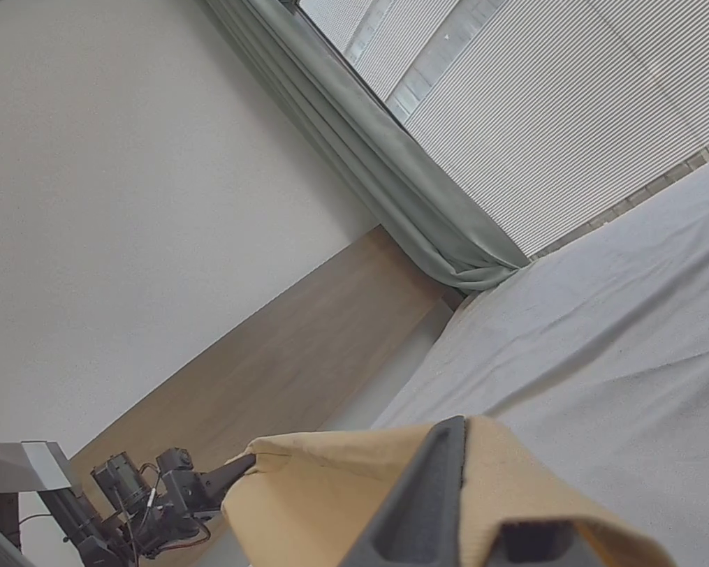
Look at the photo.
Prompt: How far is the surface at 517,245 from where the picture was taken in meters? Number only.
Response: 1.27

Prompt: how far away is the surface at 549,346 from the camera in this shot
[meters] Number only.
Response: 0.62

Prompt: am i right that the surface at 381,253 is further from camera than the surface at 239,320
Answer yes or no.
Response: yes

Prompt: So how far is the surface at 415,343 from the surface at 549,346 in meters? Number only.
Response: 0.76

Prompt: How far is the surface at 687,105 from the surface at 381,253 in meters? Number only.
Response: 1.18

Prompt: Identify the one closer to the camera: the surface at 426,202 or the surface at 687,105.
Response: surface at 687,105

Prompt: Is the surface at 415,343 less than 0.8 m from the camera? Answer yes or no.
Response: no

